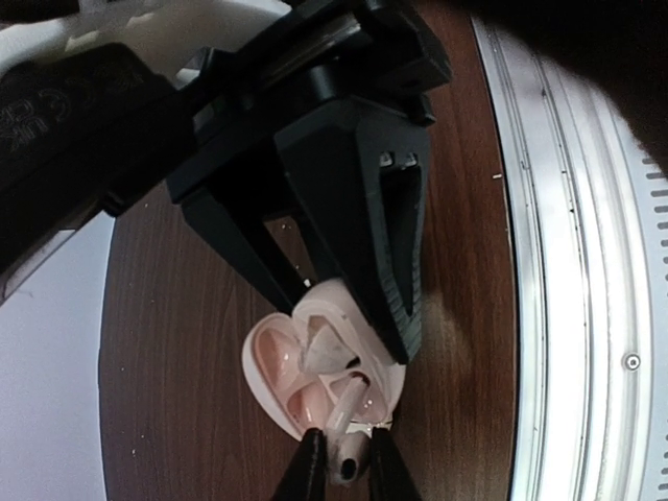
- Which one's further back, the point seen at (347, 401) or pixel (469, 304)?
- Pixel (469, 304).
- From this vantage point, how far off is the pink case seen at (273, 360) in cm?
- 10.0 centimetres.
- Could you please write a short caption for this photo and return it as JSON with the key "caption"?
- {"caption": "Black robotic grippers working with a small open case above a wood-grain surface"}
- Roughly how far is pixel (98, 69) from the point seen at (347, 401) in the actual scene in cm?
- 9.6 centimetres.
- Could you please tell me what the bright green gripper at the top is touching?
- The gripper is black, not green; it's touching a pink case.
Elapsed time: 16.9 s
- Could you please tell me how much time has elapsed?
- 16.9 s
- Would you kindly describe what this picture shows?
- A black gripper holds a small pink compartmented case over a dark brown wood-grain surface, while black fingertips at the bottom grasp a small whitish object, with silvery metal framing on the right.
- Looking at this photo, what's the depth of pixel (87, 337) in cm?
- 56.4 centimetres.
